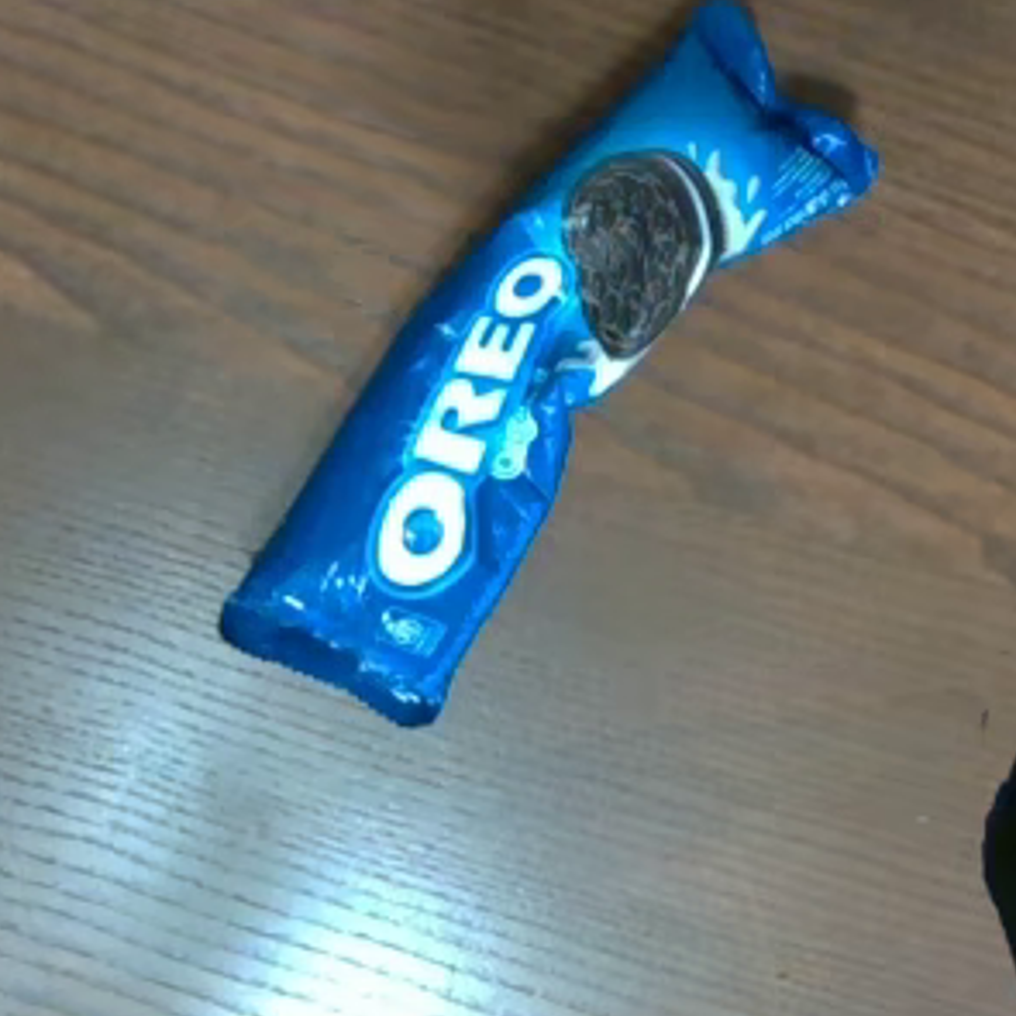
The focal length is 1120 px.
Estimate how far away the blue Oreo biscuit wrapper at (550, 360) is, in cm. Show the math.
Actual span ≈ 18.7 cm
Opposite edges: (296, 670), (775, 87)
Span in pixels = √((775 - 296)² + (670 - 87)²) = 755 px
Depth = focal length × actual span / span in pixels = 1120 × 18.7 / 755 = 27.7 cm
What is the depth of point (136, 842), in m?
0.30
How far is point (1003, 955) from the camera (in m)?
0.31
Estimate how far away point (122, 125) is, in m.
0.29
